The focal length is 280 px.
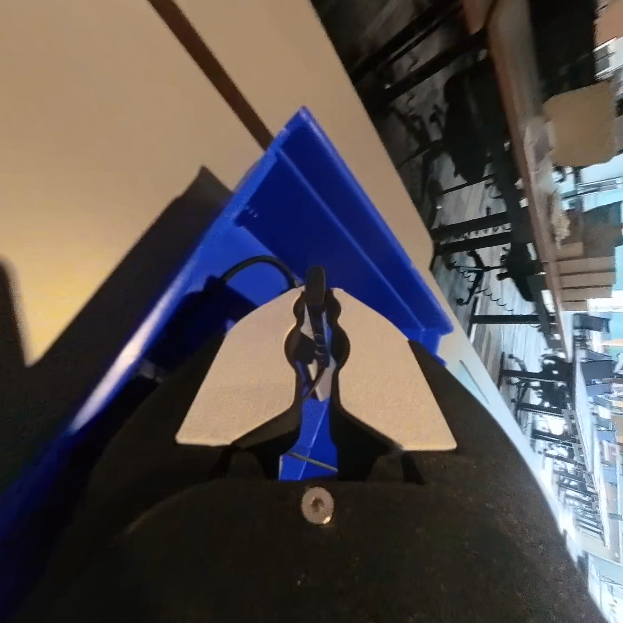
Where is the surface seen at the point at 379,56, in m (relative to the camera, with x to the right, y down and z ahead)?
(0.343, -1.296, 1.398)

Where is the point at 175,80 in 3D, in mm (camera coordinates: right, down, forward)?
(-93, -159, 191)

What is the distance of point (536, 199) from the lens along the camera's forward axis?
1.36m

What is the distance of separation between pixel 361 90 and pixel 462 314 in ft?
6.83

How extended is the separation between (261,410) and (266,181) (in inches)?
5.85

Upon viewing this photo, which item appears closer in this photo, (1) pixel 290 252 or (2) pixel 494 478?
(2) pixel 494 478

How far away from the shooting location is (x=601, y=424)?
4467mm

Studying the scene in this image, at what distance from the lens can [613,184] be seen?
2.68 metres

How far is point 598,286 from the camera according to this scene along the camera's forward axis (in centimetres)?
189.7

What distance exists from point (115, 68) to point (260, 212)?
115 mm

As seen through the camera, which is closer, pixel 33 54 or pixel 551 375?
pixel 33 54

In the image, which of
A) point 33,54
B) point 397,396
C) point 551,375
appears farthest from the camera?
point 551,375

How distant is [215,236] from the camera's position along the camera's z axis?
0.333 ft

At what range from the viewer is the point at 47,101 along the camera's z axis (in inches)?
5.80

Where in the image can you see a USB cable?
[315,283]

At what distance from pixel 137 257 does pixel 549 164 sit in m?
2.20

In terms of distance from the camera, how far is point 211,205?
0.21m

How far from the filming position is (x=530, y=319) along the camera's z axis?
251.3cm

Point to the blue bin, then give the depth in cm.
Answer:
[307,207], 18.2 cm
